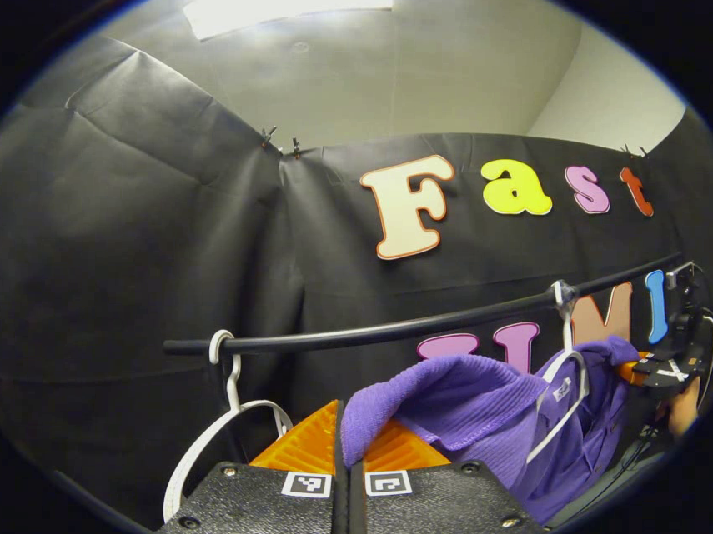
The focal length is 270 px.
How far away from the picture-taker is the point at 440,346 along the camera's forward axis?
1.861ft

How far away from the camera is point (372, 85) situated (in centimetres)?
132.9

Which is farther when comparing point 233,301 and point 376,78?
point 376,78

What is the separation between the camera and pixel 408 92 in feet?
4.547

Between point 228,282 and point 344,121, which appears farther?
point 344,121

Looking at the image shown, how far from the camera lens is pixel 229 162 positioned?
0.511m

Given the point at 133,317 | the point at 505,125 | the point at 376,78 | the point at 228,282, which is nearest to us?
the point at 133,317

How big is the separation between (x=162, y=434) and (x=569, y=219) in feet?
3.405

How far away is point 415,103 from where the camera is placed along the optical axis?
58.61 inches

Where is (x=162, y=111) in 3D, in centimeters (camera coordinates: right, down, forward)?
(-35.3, -33.5, 30.9)

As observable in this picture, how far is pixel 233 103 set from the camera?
1.297 meters

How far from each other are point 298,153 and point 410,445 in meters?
0.928

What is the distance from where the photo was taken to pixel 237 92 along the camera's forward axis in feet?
3.962

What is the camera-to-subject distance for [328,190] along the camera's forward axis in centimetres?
74.0

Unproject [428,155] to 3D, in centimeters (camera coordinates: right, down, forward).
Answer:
(21.9, -38.6, 72.6)

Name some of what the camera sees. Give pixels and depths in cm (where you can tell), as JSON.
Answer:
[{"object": "empty hanger", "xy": [223, 422]}, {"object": "purple garment", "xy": [483, 406]}, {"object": "black rail", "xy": [382, 332], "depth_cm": 20.5}]

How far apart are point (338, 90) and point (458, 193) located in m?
1.326

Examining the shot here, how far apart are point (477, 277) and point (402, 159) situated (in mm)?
447
